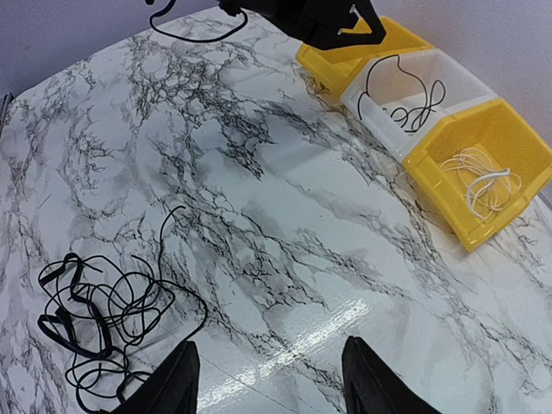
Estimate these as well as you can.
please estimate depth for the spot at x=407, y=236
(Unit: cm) around 28.1 cm
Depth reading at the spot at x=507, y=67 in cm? around 28.7 cm
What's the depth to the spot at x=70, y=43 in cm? around 54.2 cm
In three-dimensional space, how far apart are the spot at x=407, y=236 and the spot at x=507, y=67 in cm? around 29.0 cm
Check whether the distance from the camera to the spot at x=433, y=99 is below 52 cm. yes
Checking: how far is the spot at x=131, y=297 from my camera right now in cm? around 25.6 cm
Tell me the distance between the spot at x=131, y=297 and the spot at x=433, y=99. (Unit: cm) around 48.5 cm
